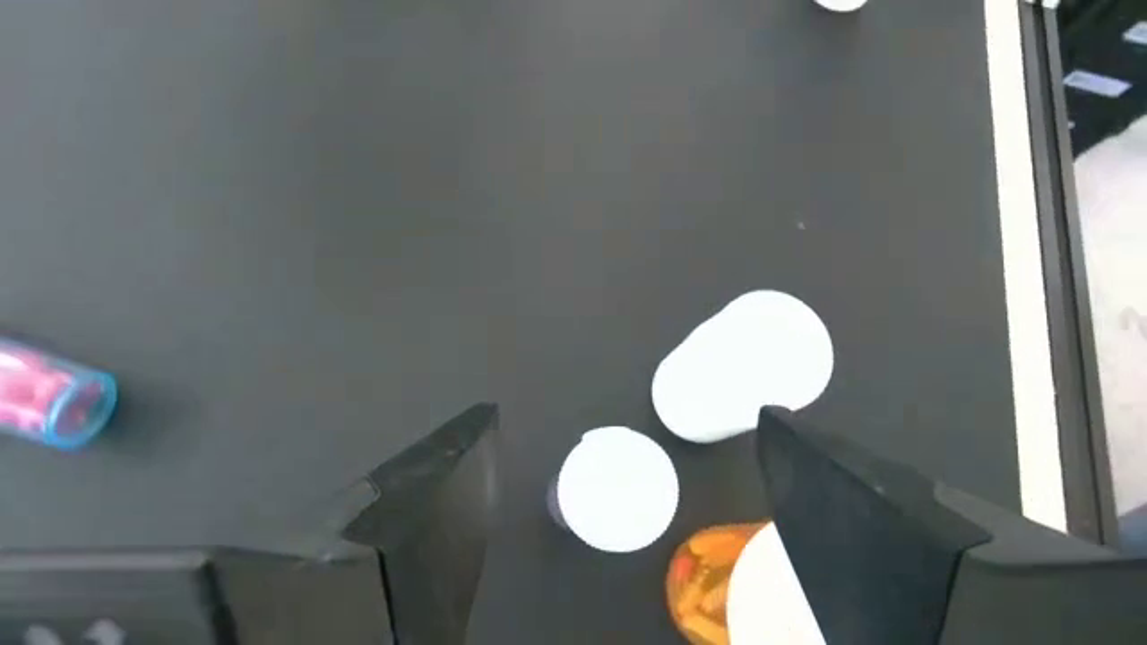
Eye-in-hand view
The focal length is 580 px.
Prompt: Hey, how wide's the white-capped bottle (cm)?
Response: 2.7 cm

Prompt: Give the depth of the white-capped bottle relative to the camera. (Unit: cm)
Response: 12.9 cm

